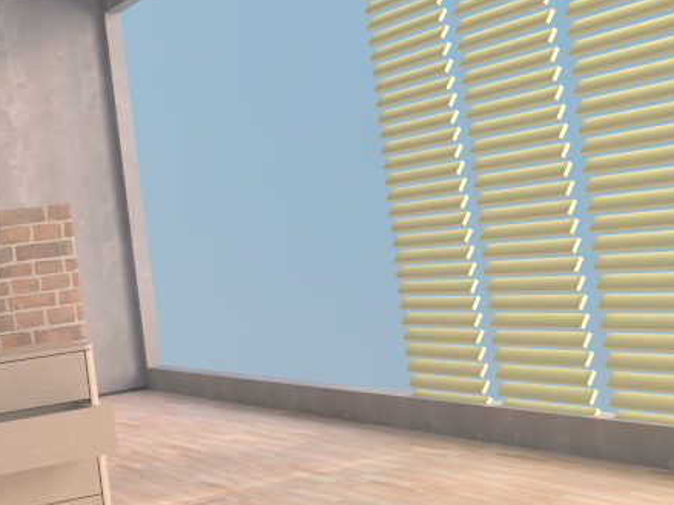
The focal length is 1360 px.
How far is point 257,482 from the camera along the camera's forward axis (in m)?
4.84

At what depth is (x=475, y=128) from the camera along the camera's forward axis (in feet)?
16.6

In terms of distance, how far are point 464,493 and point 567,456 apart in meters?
0.57

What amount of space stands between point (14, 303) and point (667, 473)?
7.00 feet

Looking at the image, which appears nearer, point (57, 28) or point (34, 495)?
point (34, 495)

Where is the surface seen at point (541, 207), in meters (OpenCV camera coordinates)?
(0.71, -0.15, 4.75)

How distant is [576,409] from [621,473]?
0.45 metres

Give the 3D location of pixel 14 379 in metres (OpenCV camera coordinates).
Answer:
(-0.94, 0.37, 3.93)

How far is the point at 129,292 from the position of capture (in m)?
8.41

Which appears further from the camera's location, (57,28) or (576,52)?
(57,28)

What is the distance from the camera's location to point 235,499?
4.57 meters

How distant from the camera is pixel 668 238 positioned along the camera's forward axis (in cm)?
420

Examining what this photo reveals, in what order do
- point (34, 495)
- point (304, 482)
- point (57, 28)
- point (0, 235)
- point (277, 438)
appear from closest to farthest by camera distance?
point (34, 495), point (0, 235), point (304, 482), point (277, 438), point (57, 28)

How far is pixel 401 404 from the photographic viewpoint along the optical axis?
5.67 m

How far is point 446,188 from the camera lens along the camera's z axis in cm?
525

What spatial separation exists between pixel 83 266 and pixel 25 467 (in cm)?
463

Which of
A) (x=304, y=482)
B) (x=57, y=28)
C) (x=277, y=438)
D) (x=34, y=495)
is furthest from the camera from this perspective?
(x=57, y=28)

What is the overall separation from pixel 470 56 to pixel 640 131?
94cm

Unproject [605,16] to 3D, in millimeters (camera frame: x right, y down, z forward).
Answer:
(849, -748, 4351)

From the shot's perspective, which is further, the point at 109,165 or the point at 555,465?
the point at 109,165

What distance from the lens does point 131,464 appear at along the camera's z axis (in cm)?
557

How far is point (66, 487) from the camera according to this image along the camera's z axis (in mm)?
3995

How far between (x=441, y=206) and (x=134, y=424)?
2334mm
